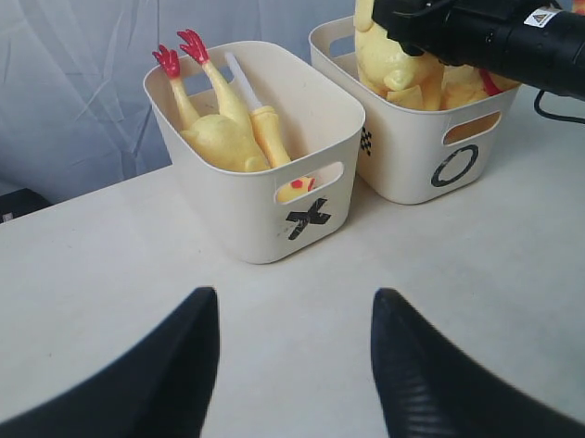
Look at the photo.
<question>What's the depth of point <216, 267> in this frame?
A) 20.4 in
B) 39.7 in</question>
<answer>A)</answer>
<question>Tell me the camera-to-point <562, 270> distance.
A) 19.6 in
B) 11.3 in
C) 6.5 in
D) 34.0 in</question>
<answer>A)</answer>
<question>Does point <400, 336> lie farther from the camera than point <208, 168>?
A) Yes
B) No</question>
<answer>B)</answer>
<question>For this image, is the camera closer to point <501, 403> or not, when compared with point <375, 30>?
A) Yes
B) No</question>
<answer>A)</answer>
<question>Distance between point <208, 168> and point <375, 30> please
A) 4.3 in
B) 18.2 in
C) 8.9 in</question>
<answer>C)</answer>
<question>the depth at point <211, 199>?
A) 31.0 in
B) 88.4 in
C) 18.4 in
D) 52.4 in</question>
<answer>C)</answer>
